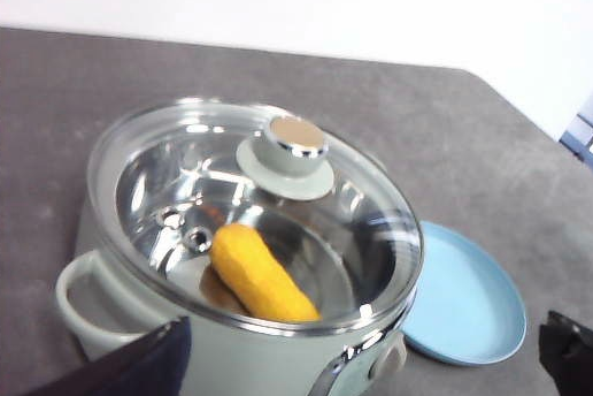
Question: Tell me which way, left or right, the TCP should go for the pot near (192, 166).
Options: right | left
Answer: left

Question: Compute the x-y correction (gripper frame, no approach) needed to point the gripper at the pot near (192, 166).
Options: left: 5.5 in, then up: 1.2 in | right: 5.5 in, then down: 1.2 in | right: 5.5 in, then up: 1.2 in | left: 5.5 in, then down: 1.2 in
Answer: left: 5.5 in, then down: 1.2 in

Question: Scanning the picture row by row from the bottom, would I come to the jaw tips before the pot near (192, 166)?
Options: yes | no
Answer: yes

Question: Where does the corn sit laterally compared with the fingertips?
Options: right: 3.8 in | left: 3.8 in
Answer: left: 3.8 in

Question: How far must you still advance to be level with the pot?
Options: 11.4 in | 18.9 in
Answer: 11.4 in

